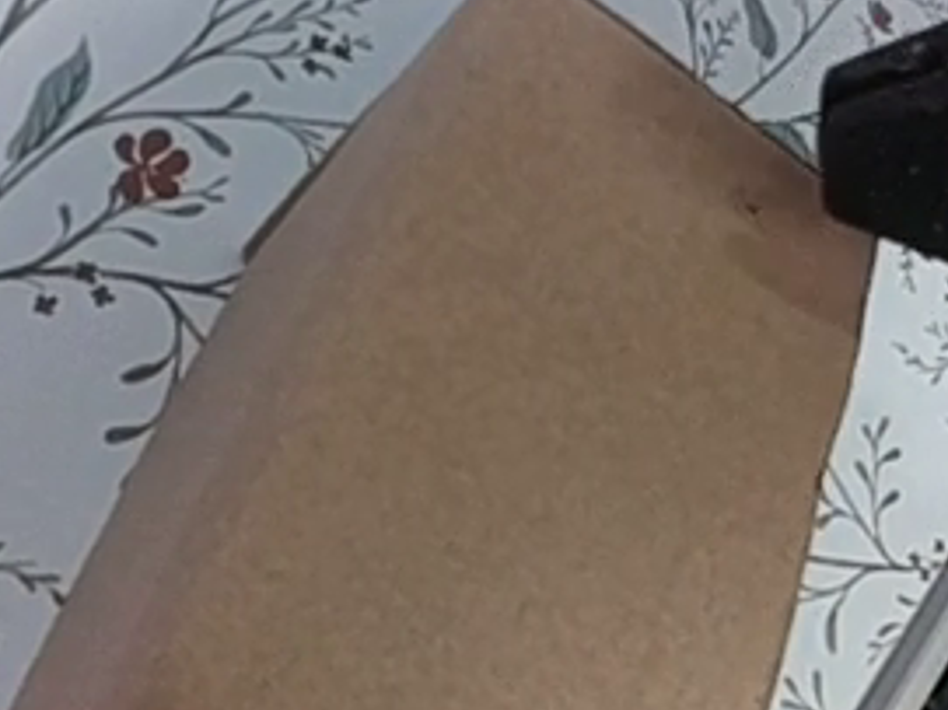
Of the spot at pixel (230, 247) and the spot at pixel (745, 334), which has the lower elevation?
spot at pixel (230, 247)
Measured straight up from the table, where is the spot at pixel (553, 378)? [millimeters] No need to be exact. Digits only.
104
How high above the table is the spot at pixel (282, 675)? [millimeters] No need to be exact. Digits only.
103
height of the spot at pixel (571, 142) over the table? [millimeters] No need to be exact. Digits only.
105
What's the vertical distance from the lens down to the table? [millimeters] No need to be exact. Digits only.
197
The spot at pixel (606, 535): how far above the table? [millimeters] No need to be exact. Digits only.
104
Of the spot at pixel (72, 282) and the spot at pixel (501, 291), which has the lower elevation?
spot at pixel (72, 282)
